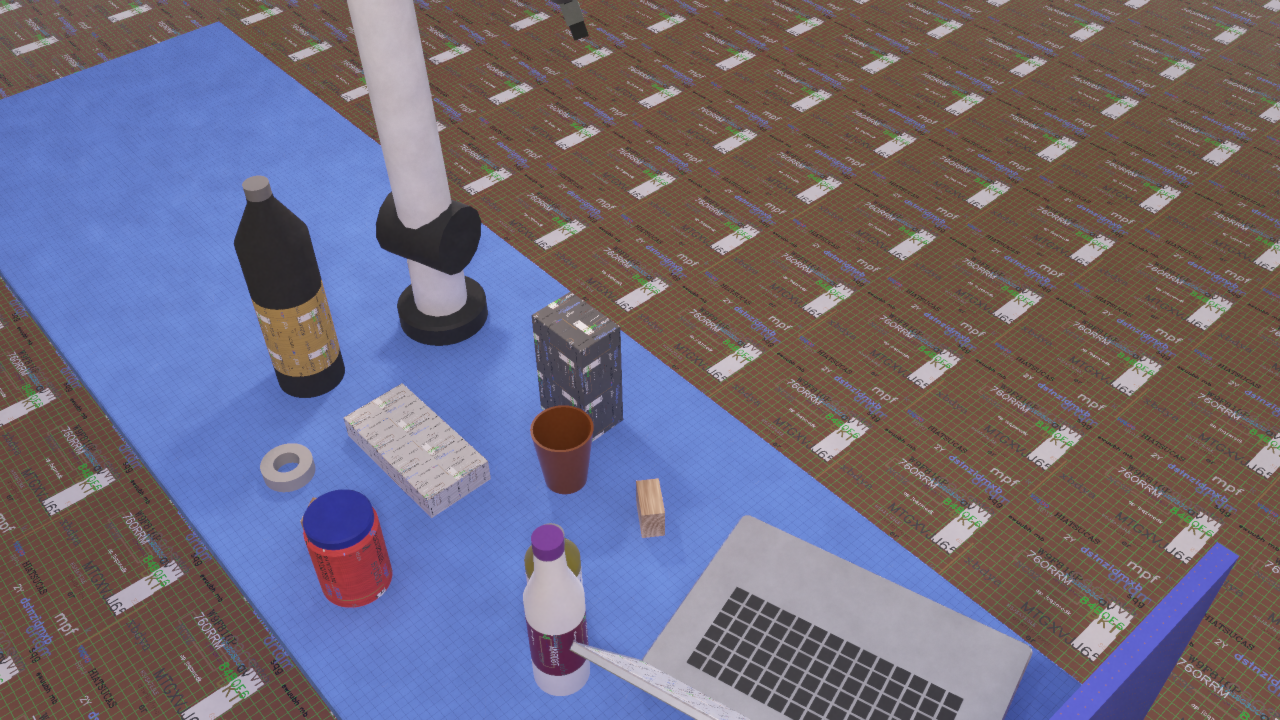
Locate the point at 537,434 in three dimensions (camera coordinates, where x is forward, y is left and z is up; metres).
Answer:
(1.369, 0.122, -0.088)

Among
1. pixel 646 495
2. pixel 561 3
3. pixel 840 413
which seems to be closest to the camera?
pixel 646 495

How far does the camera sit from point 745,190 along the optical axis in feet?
10.179

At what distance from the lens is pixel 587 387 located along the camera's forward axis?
1.382 m

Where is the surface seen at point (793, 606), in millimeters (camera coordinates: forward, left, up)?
(1262, -168, -269)

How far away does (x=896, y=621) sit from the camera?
124.7 centimetres

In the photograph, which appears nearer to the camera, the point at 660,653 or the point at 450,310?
the point at 660,653

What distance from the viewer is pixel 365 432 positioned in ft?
4.665

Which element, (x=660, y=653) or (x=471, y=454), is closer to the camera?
(x=660, y=653)

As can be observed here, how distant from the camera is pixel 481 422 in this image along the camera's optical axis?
58.26 inches

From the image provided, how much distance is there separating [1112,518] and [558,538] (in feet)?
5.278

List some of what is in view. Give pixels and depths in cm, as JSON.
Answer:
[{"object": "laptop", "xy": [817, 643], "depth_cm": 122.8}, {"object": "bottle", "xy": [555, 616], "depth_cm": 110.2}]

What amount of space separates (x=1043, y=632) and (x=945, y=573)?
20.3cm

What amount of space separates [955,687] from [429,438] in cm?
67.0

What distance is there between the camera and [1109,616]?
2136 millimetres

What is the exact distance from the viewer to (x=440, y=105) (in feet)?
11.236

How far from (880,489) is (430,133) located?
1.336 meters

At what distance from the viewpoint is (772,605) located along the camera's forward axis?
1262 mm
